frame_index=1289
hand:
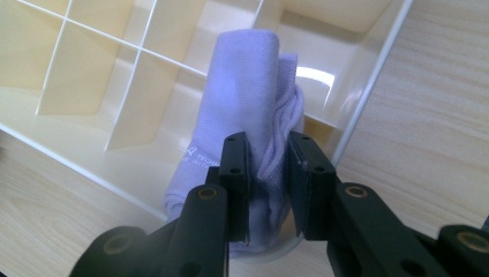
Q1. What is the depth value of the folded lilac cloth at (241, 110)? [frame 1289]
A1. 9.6 cm.

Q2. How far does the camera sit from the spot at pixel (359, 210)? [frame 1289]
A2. 6.2 cm.

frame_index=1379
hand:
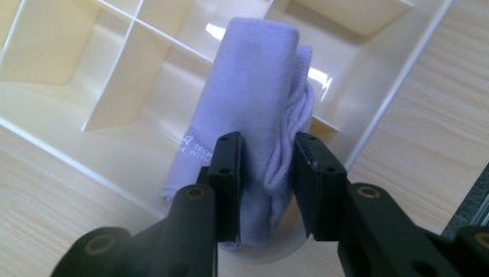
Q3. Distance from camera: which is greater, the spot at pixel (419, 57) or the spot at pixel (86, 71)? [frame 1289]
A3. The spot at pixel (86, 71).

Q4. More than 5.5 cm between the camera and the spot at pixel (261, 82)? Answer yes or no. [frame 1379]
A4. Yes.

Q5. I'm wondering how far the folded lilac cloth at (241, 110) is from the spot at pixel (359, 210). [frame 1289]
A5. 5.3 cm.

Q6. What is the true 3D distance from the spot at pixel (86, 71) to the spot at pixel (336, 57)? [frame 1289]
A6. 17.4 cm.

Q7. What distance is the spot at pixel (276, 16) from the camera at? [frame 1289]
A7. 16.0 cm.

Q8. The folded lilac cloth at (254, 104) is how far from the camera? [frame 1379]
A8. 9.4 cm.

